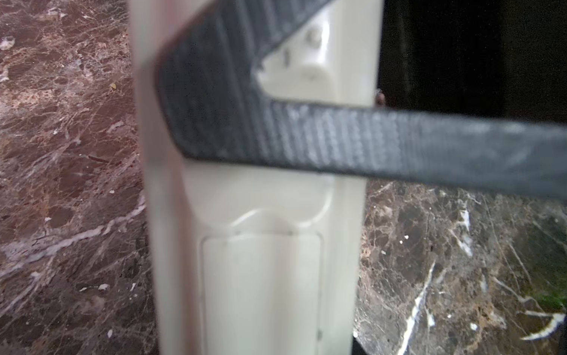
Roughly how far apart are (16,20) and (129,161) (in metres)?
0.19

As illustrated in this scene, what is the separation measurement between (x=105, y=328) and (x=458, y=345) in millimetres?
270

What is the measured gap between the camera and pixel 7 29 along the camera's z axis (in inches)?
8.51

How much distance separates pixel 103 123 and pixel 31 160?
0.06 metres

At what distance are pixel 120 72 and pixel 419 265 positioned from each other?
1.067 ft

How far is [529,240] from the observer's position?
28.2 centimetres

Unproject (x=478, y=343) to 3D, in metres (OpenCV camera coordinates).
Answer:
(0.159, 0.128, 0.226)

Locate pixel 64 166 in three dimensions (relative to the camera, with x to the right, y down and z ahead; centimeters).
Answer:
(-17.7, -0.9, 18.6)

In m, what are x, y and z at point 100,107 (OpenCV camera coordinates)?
(-0.165, -0.059, 0.213)

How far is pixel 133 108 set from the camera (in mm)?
221

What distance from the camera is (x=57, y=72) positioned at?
0.21 meters

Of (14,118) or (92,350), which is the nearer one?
(92,350)

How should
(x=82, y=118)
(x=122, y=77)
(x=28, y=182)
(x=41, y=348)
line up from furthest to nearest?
(x=122, y=77) > (x=82, y=118) > (x=28, y=182) > (x=41, y=348)

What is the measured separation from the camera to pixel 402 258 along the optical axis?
0.776ft

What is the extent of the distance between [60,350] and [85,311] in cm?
2.4

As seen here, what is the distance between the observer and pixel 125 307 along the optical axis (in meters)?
0.17

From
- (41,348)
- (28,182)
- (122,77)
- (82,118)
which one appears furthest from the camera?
(122,77)

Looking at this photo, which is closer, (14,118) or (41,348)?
(41,348)

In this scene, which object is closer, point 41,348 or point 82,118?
point 41,348

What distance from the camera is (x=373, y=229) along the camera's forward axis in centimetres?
24.0

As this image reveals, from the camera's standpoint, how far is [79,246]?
0.17 meters

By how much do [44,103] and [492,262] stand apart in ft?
1.41

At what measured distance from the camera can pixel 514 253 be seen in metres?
0.27
